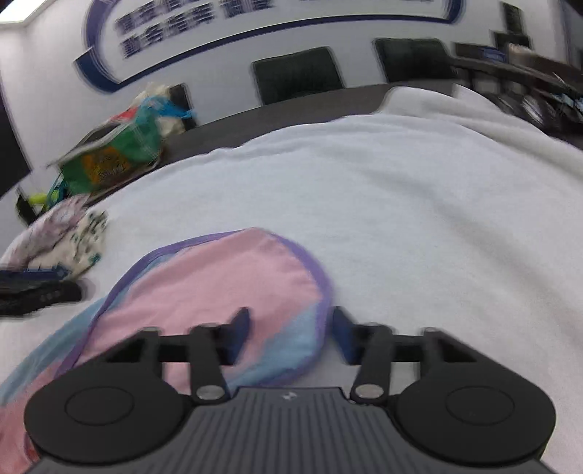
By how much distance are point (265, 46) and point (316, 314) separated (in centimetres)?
246.3

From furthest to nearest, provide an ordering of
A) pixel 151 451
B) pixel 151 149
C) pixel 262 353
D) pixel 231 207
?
pixel 151 149 → pixel 231 207 → pixel 262 353 → pixel 151 451

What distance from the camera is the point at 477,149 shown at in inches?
10.71

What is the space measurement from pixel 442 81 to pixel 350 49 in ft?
5.620

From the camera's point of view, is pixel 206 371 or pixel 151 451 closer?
pixel 151 451

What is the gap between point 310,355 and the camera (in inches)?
4.98

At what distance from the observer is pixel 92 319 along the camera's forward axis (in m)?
0.176

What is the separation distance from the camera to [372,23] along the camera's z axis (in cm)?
177.9

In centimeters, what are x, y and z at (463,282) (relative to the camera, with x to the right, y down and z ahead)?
(11.4, 2.2, 15.2)

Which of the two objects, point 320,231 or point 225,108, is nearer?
point 320,231

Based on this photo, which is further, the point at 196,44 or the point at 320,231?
the point at 196,44

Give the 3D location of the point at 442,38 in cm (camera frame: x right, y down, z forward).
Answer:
(157.7, -215.2, 183.9)

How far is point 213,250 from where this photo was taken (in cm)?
22.4

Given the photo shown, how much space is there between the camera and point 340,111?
54.5 cm

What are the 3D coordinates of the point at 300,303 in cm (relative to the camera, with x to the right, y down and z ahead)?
(0.6, 3.2, 15.3)

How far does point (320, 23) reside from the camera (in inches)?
69.56

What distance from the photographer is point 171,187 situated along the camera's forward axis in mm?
401

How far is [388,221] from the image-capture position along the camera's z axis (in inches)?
8.52

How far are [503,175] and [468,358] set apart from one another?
26.3 centimetres

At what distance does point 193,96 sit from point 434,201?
242.8cm

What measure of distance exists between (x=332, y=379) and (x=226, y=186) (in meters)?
0.283

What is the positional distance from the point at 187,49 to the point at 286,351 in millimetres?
2542

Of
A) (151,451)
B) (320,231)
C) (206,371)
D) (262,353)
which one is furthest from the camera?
(320,231)
